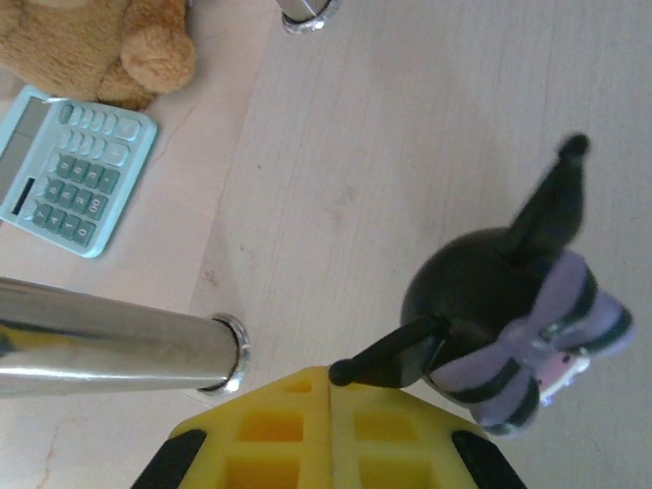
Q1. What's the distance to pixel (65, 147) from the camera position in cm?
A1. 32.7 cm.

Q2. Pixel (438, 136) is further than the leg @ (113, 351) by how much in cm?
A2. 3.4 cm.

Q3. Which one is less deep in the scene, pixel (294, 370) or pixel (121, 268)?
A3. Pixel (294, 370).

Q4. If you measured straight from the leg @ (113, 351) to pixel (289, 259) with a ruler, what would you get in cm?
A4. 6.7 cm.

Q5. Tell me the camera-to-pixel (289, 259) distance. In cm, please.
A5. 15.0 cm.

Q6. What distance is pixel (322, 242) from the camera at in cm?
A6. 14.6 cm.

